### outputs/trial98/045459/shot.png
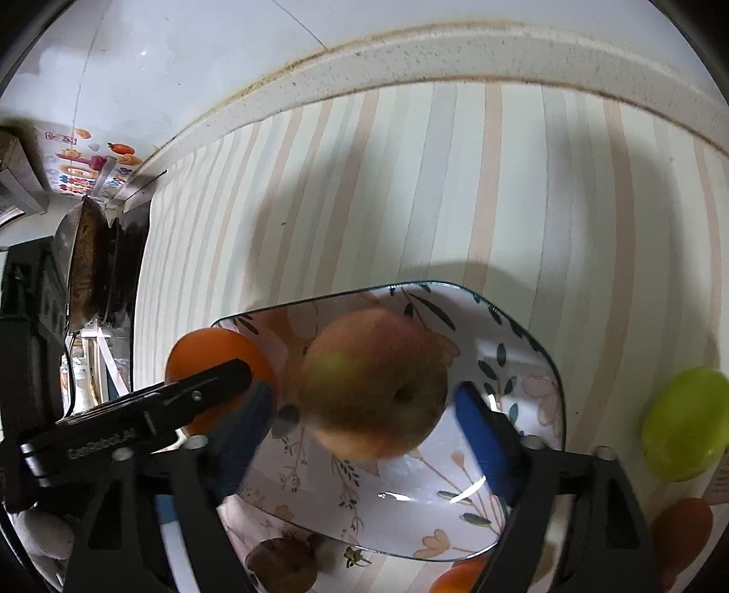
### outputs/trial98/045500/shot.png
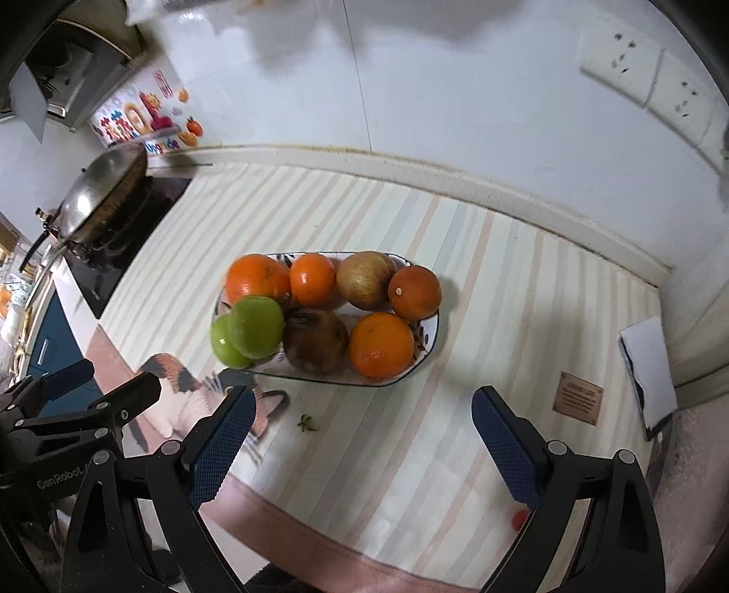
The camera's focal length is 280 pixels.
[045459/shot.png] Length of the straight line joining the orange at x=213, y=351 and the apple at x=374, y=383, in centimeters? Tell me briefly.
My estimate is 12 centimetres.
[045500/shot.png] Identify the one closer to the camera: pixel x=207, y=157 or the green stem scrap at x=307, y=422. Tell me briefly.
The green stem scrap at x=307, y=422 is nearer the lens.
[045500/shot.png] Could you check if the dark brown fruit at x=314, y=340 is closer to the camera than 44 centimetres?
Yep.
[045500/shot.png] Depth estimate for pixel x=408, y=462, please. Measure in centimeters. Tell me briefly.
26 centimetres, roughly.
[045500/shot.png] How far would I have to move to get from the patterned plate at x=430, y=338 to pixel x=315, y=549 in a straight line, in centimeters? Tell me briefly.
It's about 27 centimetres.
